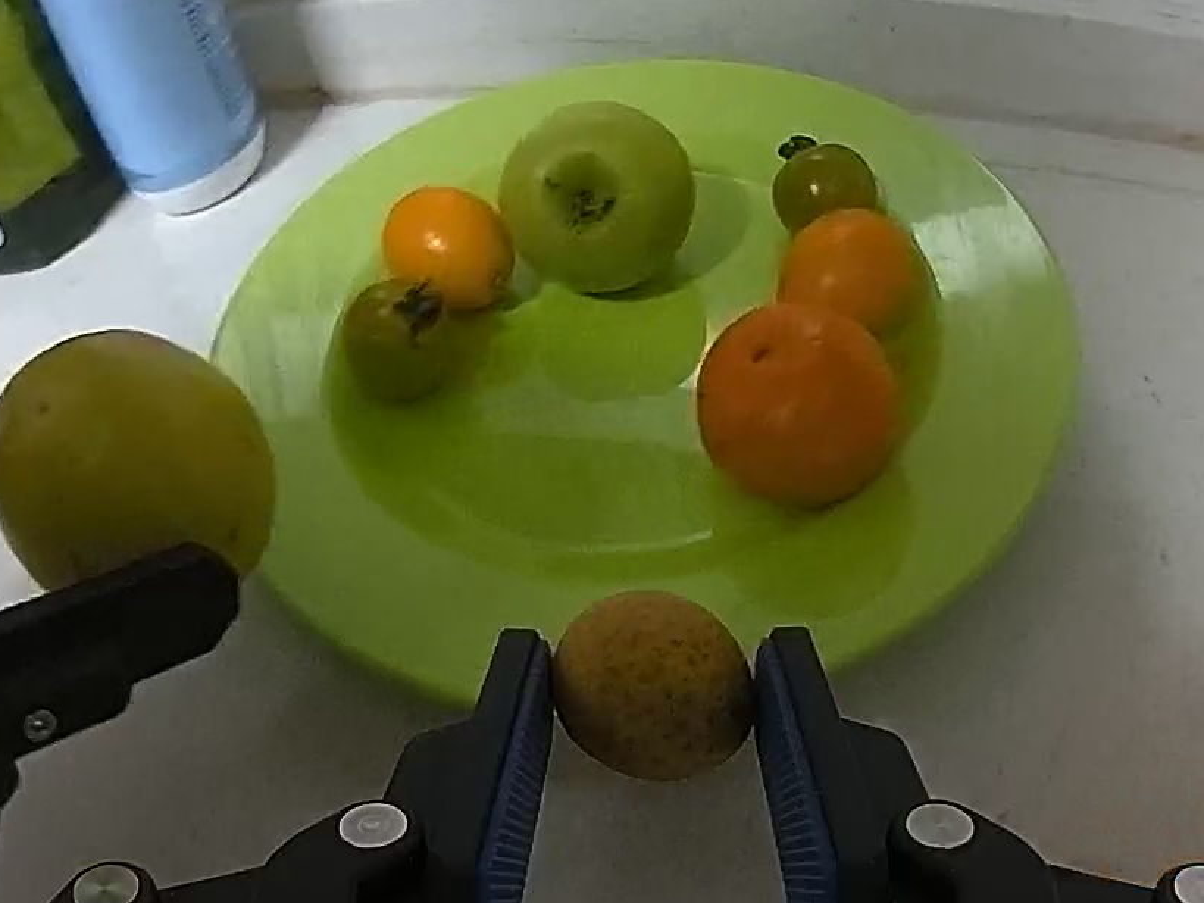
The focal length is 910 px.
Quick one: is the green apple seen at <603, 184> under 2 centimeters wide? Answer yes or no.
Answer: No.
